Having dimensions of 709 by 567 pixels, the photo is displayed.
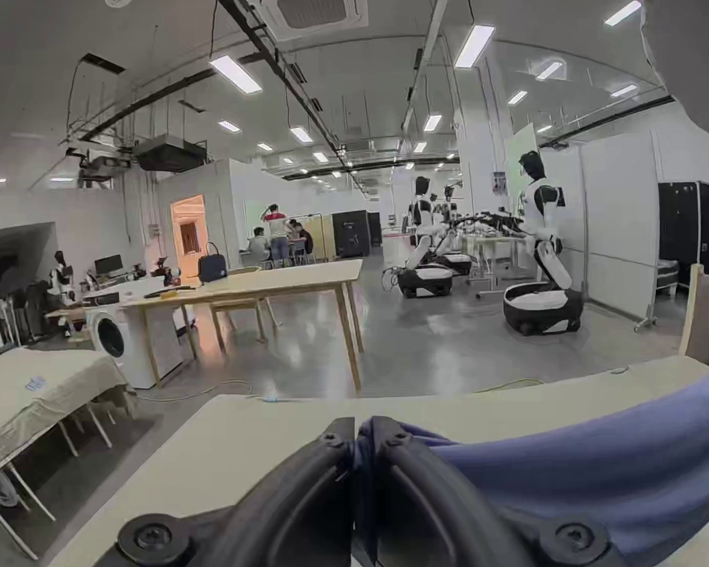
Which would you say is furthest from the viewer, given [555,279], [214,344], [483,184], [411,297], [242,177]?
[242,177]

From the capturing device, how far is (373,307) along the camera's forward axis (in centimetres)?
363.1

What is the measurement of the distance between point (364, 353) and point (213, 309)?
5.430 ft

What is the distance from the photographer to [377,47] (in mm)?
4954

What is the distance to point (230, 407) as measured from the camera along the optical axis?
36.48 inches

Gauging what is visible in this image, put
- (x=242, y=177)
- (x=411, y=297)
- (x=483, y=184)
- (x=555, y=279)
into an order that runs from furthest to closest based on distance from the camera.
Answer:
(x=242, y=177) > (x=483, y=184) > (x=411, y=297) > (x=555, y=279)

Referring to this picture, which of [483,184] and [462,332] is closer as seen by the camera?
[462,332]

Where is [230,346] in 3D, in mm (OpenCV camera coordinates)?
(-1295, 651, 2806)

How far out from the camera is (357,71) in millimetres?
5887

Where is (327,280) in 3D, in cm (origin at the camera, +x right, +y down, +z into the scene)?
(-15.1, -1.5, 161.0)

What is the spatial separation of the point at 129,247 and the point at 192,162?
2.726 meters

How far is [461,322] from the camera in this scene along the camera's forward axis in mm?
2714

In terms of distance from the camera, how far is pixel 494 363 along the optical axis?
1844 mm

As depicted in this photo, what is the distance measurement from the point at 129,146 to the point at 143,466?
25.052 feet

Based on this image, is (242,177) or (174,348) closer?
(174,348)

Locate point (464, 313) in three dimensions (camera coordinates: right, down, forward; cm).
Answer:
(117.8, 31.3, 296.3)

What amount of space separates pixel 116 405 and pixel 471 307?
3407 millimetres

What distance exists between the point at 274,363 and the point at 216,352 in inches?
31.72

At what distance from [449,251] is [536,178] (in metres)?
2.837

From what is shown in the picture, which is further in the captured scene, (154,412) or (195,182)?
(195,182)

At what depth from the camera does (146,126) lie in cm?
541.0

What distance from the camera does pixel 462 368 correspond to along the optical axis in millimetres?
1871

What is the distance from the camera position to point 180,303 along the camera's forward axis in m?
1.686
